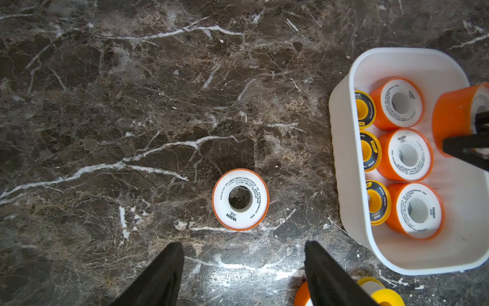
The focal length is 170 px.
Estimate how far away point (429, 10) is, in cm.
30.8
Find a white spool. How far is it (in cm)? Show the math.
Location: (242, 219)
Edge pixels: (212, 199), (268, 199)
Size in the image = 268 - 212 = 56 px
Actual size ≈ 7.1 cm
Depth = focal length * actual size / size in the image = 170 * 7.1 / 56 = 21.6 cm
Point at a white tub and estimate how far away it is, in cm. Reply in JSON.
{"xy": [377, 69], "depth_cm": 23.4}
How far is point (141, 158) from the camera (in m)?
0.232
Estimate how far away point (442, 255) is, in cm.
20.1
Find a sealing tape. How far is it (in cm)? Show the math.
Location: (398, 98)
Edge pixels: (394, 78), (400, 127)
Size in the image = sqrt((400 - 394)^2 + (127 - 78)^2) = 49 px
Actual size ≈ 7.0 cm
Depth = focal length * actual size / size in the image = 170 * 7.0 / 49 = 24.3 cm
